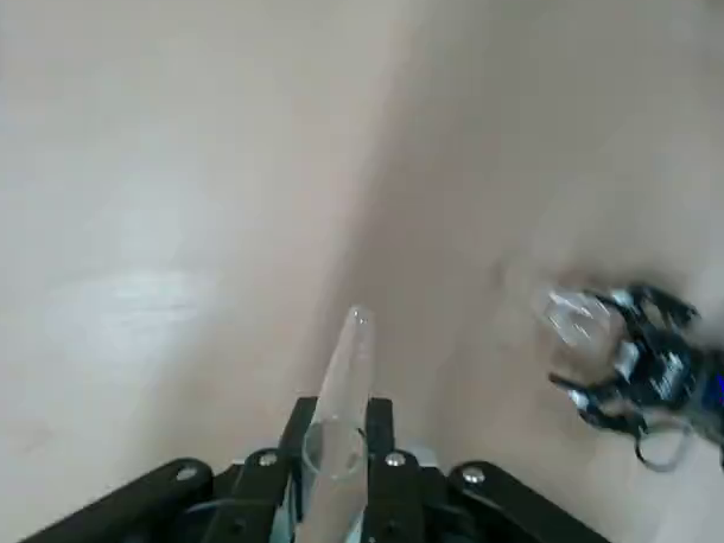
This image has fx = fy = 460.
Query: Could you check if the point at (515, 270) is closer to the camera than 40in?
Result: Yes
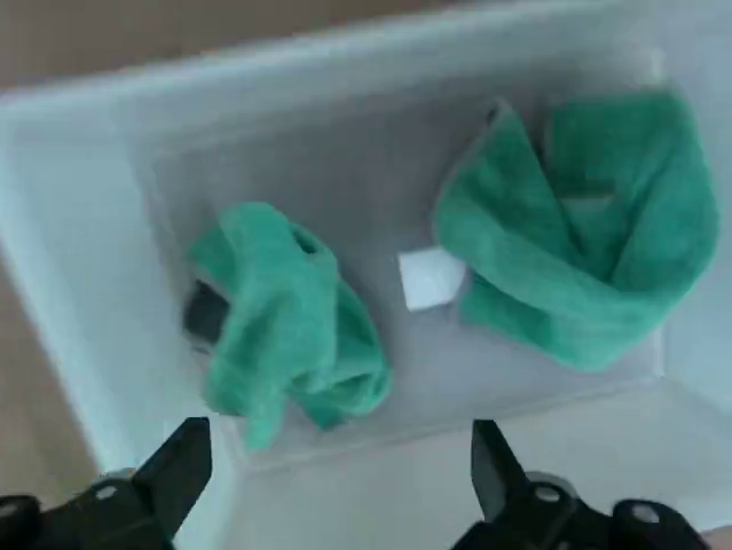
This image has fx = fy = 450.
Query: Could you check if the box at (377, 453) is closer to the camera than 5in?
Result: No
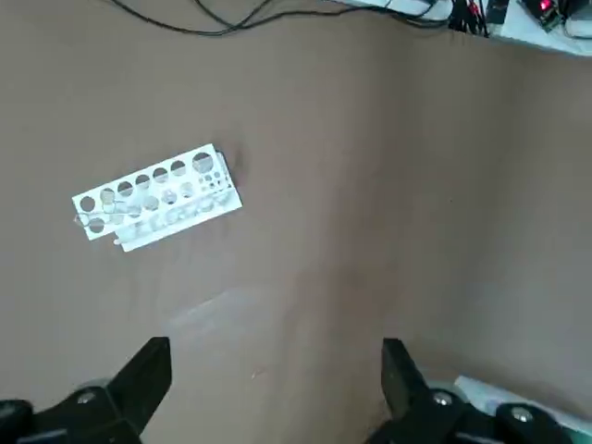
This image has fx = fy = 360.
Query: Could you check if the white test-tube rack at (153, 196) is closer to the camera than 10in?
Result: No
